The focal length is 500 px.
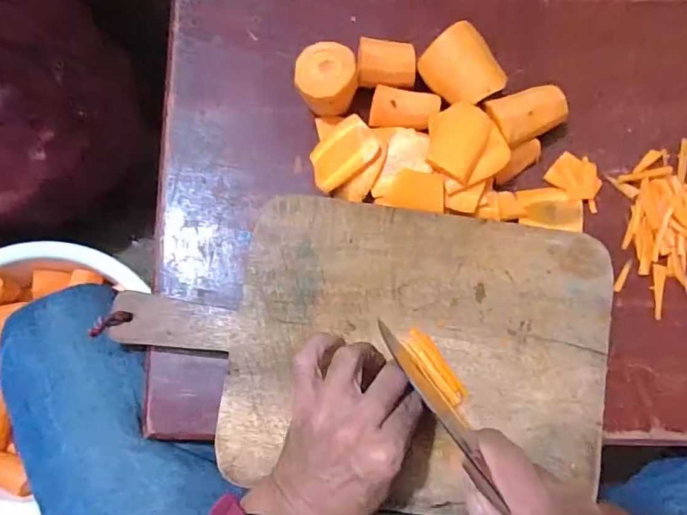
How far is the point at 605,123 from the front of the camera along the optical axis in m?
0.461

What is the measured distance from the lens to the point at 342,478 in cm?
30.0

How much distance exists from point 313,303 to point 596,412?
0.238 m

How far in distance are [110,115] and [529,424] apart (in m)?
0.620

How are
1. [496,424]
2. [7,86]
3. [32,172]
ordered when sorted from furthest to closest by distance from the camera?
[32,172]
[7,86]
[496,424]

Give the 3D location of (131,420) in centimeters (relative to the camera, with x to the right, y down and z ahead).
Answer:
(-17.1, 13.4, 39.9)

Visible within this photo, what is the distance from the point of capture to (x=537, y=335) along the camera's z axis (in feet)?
1.272

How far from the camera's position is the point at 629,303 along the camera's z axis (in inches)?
16.72

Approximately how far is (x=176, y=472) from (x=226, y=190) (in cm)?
23.7

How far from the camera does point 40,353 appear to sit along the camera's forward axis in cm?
41.0

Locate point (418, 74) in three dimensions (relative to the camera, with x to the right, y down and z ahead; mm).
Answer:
(65, -155, 441)

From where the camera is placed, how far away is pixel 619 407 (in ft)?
1.313

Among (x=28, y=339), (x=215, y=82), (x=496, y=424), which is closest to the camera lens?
(x=496, y=424)

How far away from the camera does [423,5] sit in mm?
465

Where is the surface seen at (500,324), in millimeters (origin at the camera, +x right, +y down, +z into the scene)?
(126, 55, 391)

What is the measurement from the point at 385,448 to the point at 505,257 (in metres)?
0.190

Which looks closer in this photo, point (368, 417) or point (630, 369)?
point (368, 417)

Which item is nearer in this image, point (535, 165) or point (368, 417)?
point (368, 417)

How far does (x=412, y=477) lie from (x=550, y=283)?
0.619 ft

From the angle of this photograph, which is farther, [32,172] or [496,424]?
[32,172]

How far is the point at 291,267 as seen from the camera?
40.0cm

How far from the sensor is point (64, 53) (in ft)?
1.951

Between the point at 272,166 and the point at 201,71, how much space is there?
108 mm
